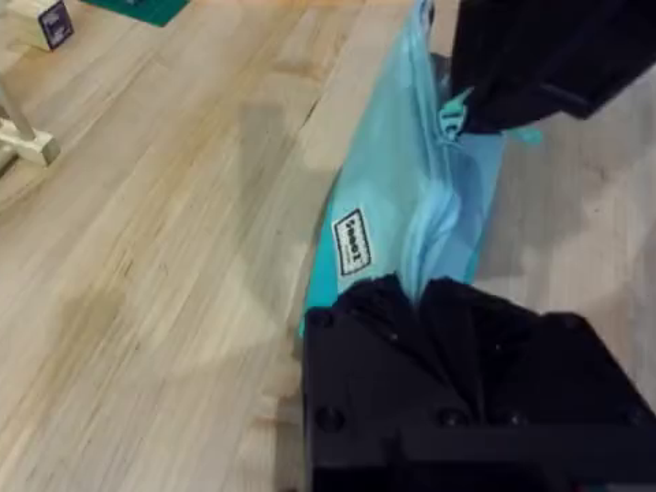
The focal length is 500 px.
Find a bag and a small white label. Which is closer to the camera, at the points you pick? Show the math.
Bag: at (413, 192), depth ≈ 20.9 cm
Small white label: at (349, 227), depth ≈ 23.3 cm
Depths: 20.9 < 23.3
Closer: bag
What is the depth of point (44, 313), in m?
0.271
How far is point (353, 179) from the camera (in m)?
0.245
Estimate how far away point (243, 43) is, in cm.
40.8
